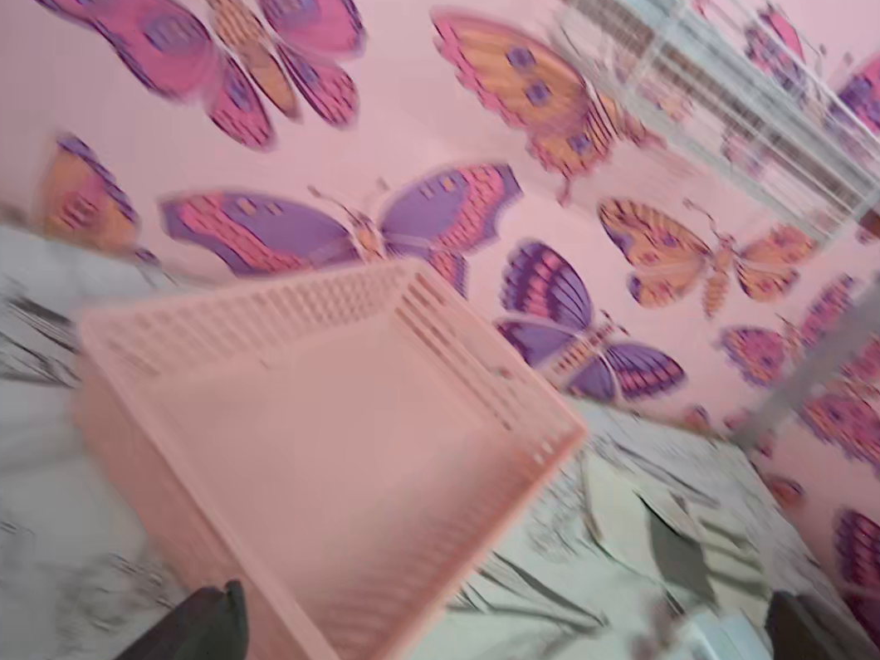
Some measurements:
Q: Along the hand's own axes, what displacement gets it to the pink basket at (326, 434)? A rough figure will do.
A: The TCP reaches the pink basket at (326, 434) after a tool-frame translation of 15 cm left, 21 cm down and 30 cm forward.
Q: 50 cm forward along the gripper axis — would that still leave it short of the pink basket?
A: No.
